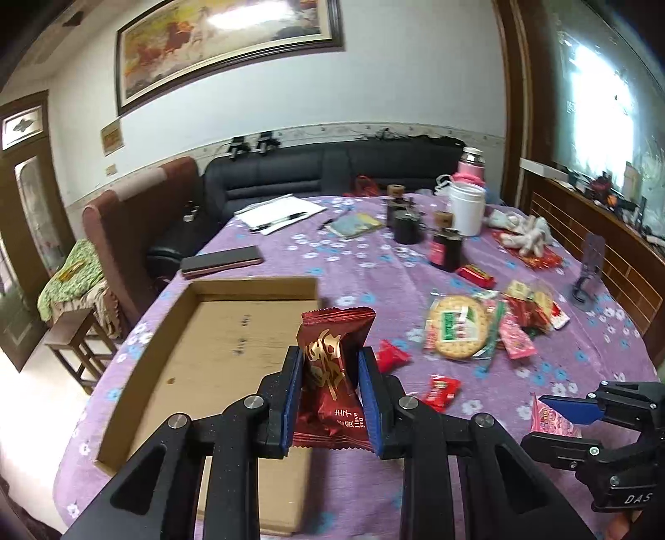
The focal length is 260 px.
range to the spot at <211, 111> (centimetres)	137.2
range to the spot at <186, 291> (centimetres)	34.5
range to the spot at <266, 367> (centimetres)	26.8
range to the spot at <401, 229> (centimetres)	47.4
